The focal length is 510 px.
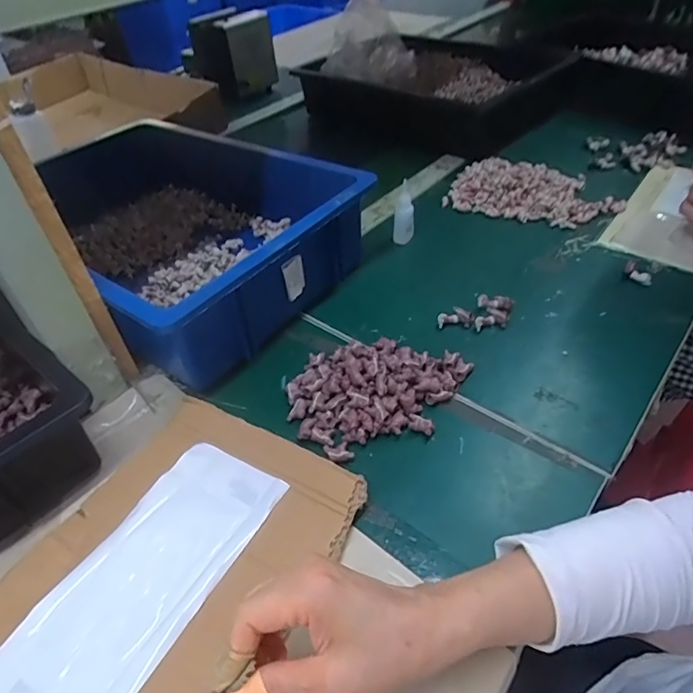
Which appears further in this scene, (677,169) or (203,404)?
(677,169)

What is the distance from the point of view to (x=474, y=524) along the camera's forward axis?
1.329 ft

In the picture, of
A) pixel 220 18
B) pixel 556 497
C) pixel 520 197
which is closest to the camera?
pixel 556 497

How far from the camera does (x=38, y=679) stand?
32.9 cm

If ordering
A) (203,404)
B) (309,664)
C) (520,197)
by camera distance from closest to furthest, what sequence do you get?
(309,664) < (203,404) < (520,197)

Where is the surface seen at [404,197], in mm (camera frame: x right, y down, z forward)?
(75, -190, 655)

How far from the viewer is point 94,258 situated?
2.251ft

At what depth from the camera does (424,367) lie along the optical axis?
1.657 ft

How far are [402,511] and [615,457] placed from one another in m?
0.19

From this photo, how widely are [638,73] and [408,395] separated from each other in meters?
0.76

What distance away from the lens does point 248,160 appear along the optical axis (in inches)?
26.55

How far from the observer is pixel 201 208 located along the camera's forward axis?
0.76m

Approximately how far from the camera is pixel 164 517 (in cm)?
40.6

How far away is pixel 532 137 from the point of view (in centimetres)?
91.5

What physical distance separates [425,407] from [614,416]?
0.560ft

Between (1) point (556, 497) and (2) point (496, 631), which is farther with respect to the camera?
(1) point (556, 497)

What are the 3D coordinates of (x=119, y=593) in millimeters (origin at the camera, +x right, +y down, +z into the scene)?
(-162, 176, 366)

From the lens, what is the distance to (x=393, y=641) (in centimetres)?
27.2

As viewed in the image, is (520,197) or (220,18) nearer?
(520,197)

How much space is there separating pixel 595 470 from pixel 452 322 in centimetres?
21.1

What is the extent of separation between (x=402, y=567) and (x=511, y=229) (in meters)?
0.51

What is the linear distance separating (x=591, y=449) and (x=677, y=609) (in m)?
0.14

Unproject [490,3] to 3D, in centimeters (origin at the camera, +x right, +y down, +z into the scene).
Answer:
(49.4, -117.3, 175.8)
